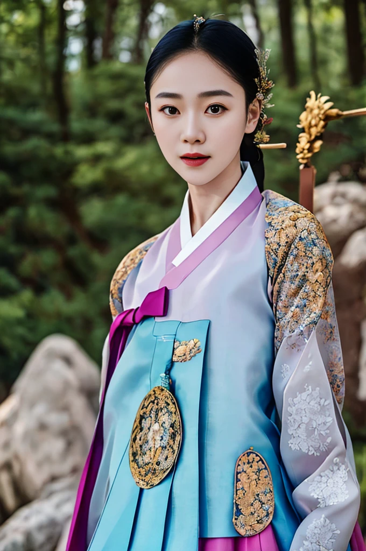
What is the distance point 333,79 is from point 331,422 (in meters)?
6.15

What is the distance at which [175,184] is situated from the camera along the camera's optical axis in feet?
18.0

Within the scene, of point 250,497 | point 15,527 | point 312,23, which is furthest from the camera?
point 312,23

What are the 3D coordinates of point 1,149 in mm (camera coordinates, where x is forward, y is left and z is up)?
(5453, 1632, 1134)

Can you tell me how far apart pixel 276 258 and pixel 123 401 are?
20.6 inches

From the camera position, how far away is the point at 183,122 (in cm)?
142

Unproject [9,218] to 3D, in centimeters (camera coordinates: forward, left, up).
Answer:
(548, 156, 52)

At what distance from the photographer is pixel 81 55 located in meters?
6.67

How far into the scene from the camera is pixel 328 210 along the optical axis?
4.08 m

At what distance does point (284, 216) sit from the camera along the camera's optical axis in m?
1.44

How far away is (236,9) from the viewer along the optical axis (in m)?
5.92

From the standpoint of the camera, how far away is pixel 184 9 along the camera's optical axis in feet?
19.0

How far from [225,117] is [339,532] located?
3.07 ft

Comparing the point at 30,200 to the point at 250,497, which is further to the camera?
the point at 30,200

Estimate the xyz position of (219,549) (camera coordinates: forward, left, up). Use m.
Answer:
(1.28, -0.08, -0.58)

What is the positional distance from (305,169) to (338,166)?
314cm

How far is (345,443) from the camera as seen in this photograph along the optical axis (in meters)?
1.37

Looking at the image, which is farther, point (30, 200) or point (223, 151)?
point (30, 200)

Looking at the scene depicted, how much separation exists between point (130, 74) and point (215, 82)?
185 inches

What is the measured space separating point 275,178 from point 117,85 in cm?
206

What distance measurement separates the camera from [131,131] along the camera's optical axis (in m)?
6.28

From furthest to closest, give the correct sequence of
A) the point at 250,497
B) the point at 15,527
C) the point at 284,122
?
1. the point at 284,122
2. the point at 15,527
3. the point at 250,497

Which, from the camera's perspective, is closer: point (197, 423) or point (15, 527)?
point (197, 423)
